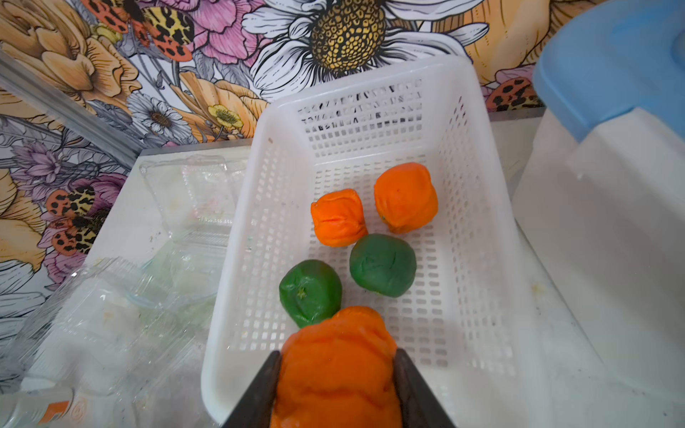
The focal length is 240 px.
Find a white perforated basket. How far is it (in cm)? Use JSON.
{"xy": [237, 259], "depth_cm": 25.5}
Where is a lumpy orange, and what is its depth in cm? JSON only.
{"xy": [335, 370], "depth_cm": 7.9}
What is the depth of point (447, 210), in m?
0.294
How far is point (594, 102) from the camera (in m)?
0.126
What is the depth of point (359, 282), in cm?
25.6
